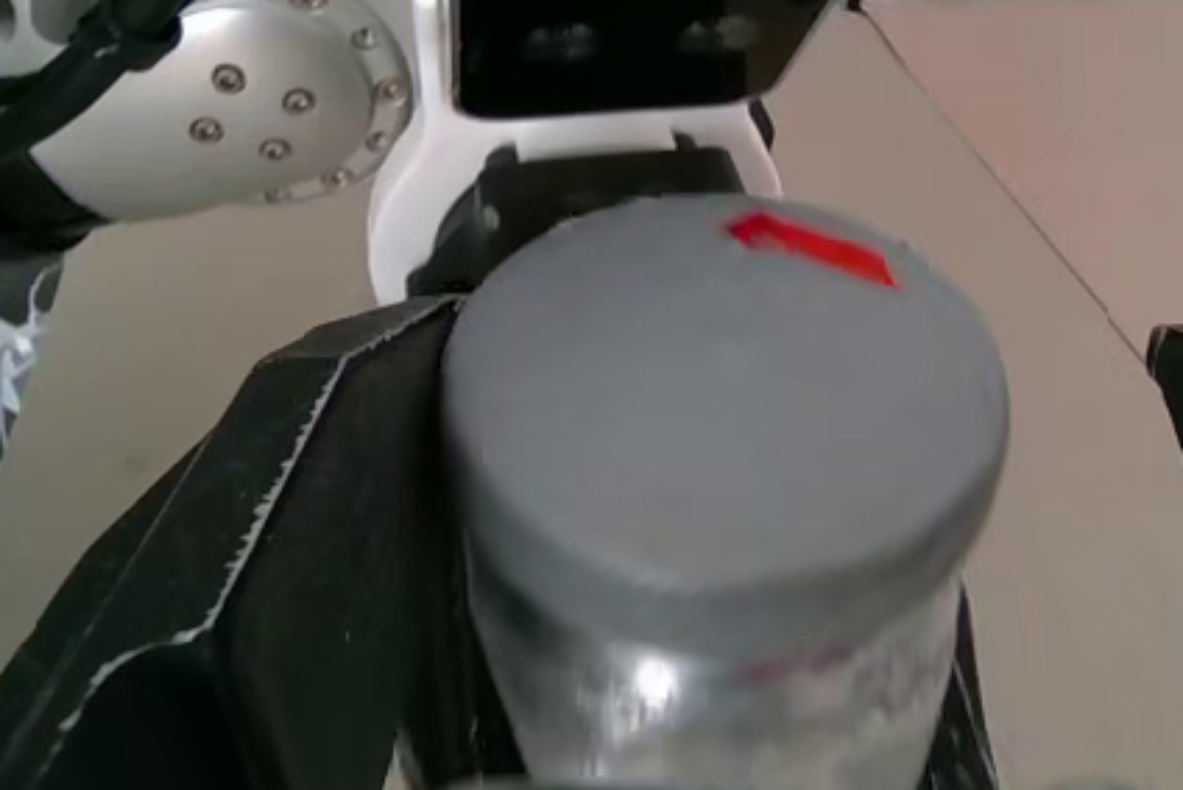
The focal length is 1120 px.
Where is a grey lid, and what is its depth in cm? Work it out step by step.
Pixel: (729, 448)
Endpoints: (447, 428), (1005, 428)
Apparent size = 1005 - 447 = 558 px
True size: about 4.3 cm
Distance = focal length * true size / apparent size = 1120 * 4.3 / 558 = 8.6 cm
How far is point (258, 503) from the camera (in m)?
0.06
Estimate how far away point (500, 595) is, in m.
0.08
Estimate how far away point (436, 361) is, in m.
0.09
